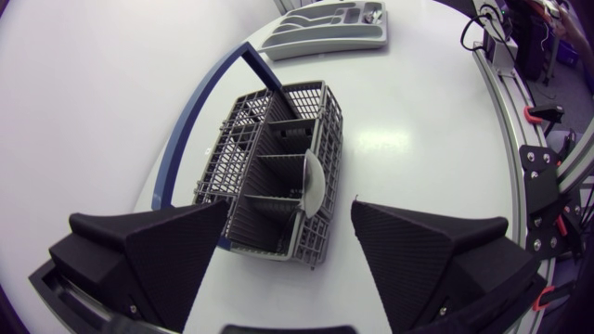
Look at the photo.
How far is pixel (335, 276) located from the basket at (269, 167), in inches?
6.6 in

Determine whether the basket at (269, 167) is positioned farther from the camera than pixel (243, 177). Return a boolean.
true

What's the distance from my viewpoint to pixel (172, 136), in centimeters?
15.1 cm

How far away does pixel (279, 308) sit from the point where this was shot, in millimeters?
235 mm

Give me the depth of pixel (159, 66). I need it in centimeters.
59.6 cm

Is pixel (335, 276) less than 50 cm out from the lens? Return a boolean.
true

